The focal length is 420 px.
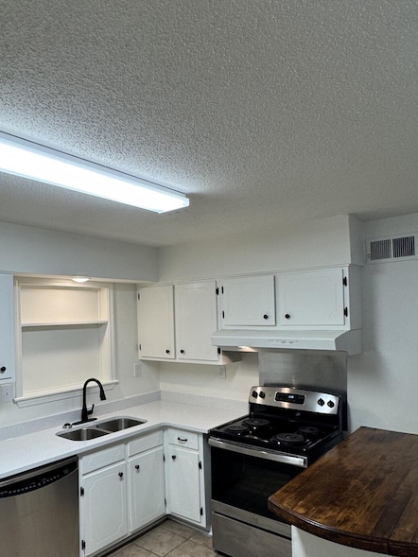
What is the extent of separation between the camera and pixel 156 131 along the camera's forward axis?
4.94 ft

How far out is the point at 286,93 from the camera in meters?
1.30

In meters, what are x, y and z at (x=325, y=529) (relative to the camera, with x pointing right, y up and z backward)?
(0.47, -1.01, -1.62)

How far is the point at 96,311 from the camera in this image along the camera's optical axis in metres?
3.85

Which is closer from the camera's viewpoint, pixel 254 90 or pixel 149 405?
pixel 254 90

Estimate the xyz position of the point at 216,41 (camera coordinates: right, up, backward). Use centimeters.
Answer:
(1, 55, -104)

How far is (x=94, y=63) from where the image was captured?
3.59ft

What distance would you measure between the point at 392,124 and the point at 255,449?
6.79ft

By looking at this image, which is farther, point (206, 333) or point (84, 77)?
point (206, 333)

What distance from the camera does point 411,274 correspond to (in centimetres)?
296

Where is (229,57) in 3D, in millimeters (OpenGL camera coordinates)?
(47, 548, -1102)

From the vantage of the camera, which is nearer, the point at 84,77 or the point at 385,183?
the point at 84,77

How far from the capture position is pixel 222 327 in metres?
3.45

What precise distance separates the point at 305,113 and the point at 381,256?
1.90 m

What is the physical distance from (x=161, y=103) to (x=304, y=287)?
6.58 ft

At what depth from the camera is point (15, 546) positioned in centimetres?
227

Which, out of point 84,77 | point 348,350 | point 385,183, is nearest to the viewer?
point 84,77

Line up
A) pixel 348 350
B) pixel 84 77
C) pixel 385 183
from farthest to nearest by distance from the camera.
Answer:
pixel 348 350, pixel 385 183, pixel 84 77

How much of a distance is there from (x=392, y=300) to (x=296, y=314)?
659 millimetres

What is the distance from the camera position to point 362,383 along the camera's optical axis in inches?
121

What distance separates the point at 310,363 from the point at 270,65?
251 cm

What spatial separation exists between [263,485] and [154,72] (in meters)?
2.64

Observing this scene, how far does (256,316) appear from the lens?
325cm
